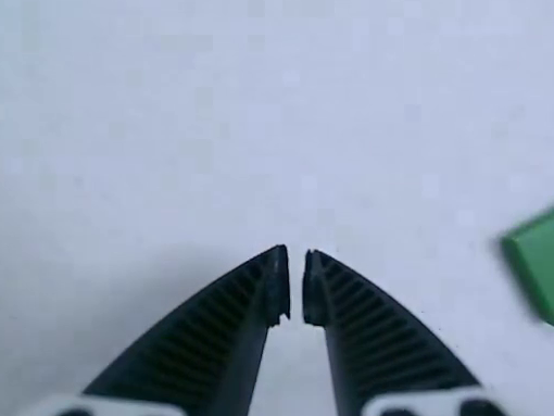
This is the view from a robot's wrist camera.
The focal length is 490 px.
What's the camera depth reading for the point at (298, 163)? A rough figure will do. 17 centimeters
Would you say the point at (292, 48) sits under 10 centimeters away from the camera? (Y/N) N
Say the depth of the point at (161, 127). A rough figure will do. 17 centimeters
